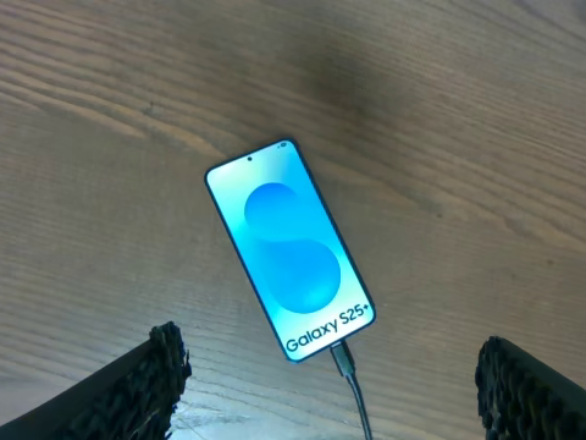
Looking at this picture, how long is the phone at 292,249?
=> About 157 mm.
